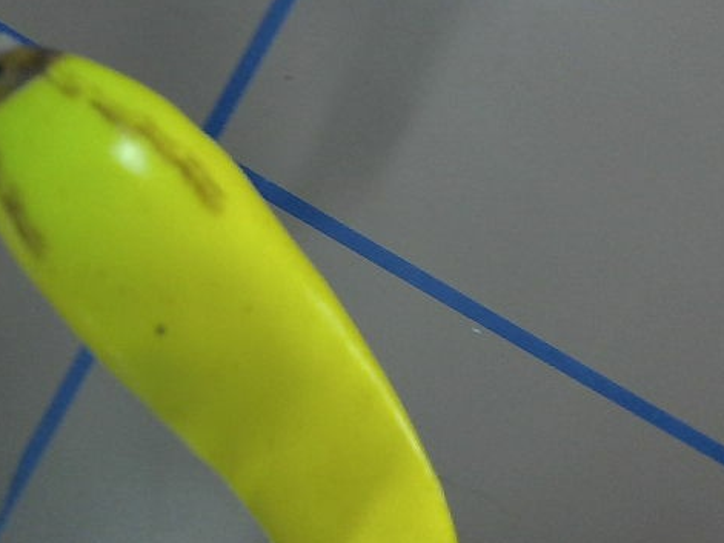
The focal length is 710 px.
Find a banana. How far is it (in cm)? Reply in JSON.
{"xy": [235, 343], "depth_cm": 11.4}
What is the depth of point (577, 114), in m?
0.38
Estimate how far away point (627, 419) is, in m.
0.40
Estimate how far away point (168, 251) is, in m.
0.11
